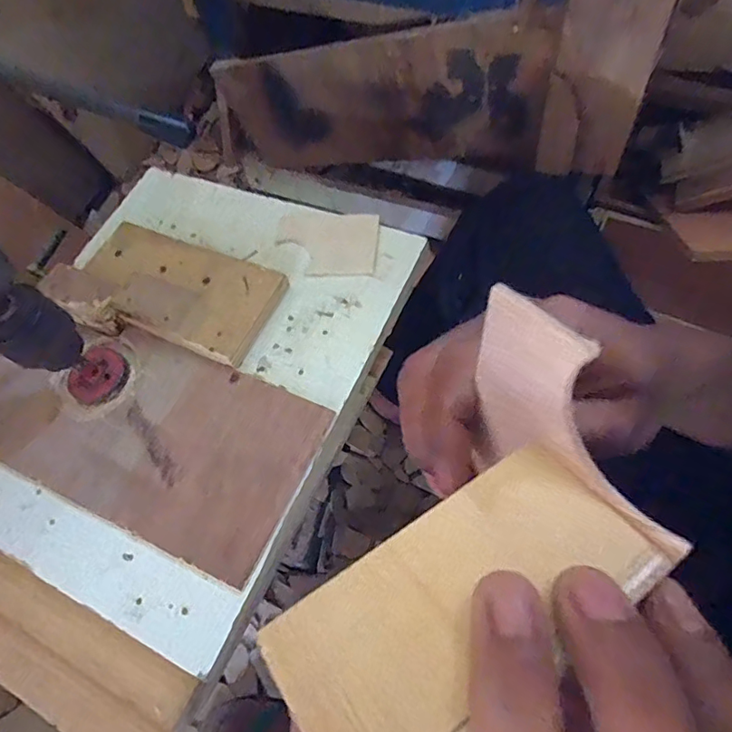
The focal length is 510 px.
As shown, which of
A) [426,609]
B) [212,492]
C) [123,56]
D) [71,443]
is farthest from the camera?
[123,56]

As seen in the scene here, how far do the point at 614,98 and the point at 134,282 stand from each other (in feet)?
1.795

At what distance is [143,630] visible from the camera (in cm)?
36.3

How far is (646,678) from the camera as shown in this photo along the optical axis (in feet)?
0.313

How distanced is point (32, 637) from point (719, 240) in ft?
2.754

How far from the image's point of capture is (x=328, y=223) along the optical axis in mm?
501

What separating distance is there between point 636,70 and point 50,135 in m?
0.971

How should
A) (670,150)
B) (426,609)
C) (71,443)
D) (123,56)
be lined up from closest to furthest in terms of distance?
(426,609)
(71,443)
(670,150)
(123,56)

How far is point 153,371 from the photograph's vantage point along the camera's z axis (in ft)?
1.481

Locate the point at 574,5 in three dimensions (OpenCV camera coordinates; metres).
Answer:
(0.215, -0.370, 0.523)

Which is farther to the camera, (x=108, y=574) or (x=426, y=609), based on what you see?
(x=108, y=574)

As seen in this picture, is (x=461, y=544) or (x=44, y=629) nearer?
(x=461, y=544)

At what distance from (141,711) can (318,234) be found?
1.356 feet

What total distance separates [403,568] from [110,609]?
0.343 m

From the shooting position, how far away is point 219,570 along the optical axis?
36.7cm

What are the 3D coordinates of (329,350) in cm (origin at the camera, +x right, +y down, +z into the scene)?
(-3.2, -1.4, 44.3)

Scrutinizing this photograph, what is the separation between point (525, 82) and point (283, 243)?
1.215 feet

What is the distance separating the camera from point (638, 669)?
0.318ft

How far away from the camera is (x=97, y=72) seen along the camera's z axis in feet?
3.178

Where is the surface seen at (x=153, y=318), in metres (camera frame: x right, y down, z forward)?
(-0.183, -0.041, 0.438)

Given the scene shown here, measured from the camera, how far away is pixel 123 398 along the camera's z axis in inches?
17.53

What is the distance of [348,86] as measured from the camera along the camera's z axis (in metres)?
0.704

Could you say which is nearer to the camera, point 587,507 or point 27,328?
point 587,507
